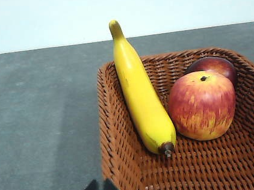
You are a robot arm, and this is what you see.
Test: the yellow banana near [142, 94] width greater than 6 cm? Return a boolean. False
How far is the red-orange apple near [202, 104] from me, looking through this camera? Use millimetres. Around 277 mm.
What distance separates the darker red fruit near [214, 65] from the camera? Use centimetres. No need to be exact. Around 33 cm.
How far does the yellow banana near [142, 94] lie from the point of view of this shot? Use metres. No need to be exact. Around 0.32 m.
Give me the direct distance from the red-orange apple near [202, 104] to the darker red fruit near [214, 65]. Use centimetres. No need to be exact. Around 8 cm.
